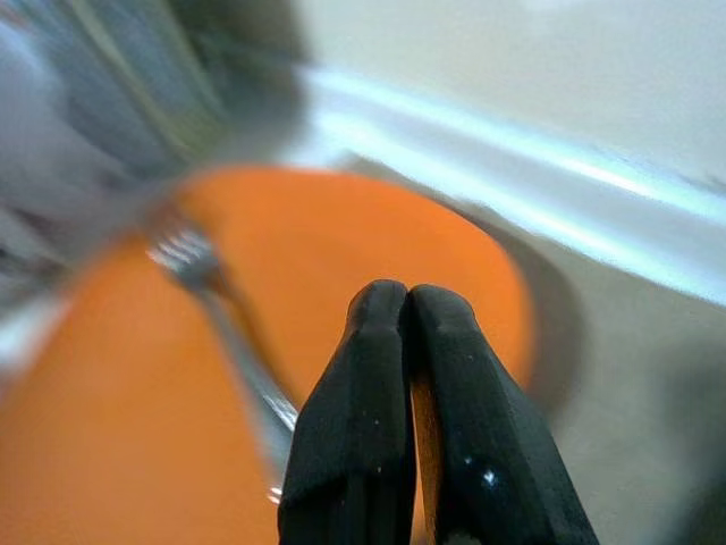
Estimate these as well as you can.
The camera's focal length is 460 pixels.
How far does pixel column 385, row 111 lie from the point of view of this shot? Answer in a sentence. Answer: The distance from the camera to pixel column 385, row 111 is 28.1 centimetres.
Which is the more faraway one, pixel column 549, row 250 or pixel column 589, row 383? Answer in a sentence. Answer: In terms of distance to the camera, between pixel column 549, row 250 and pixel column 589, row 383 the larger belongs to pixel column 549, row 250.
Please identify which of pixel column 640, row 290 and pixel column 362, row 139 is nearest the camera. Answer in a sentence. Answer: Between pixel column 640, row 290 and pixel column 362, row 139, the one closer to the camera is pixel column 640, row 290.
Does the gap between the lens and the fork at pixel column 222, row 312 exceed 40 centimetres? Return a boolean. Answer: false
For this image, determine the depth of pixel column 514, row 116. Answer in a sentence. Answer: The estimated depth of pixel column 514, row 116 from the camera is 21.1 centimetres.
how far is pixel column 362, row 139 from the fork at pixel column 222, row 312 in real life
Answer in a sentence. Answer: Pixel column 362, row 139 lies at a distance from the fork at pixel column 222, row 312 of about 14.8 centimetres.
How far does pixel column 269, row 340 lie from the point of view of this shot? Answer in a sentence. Answer: From the viewpoint of this photo, pixel column 269, row 340 is 20.8 centimetres away.
How far is pixel column 514, row 116 from pixel column 269, row 340? Answer in a sentence. Answer: Measured in 3D, the distance from pixel column 514, row 116 to pixel column 269, row 340 is 15.2 centimetres.
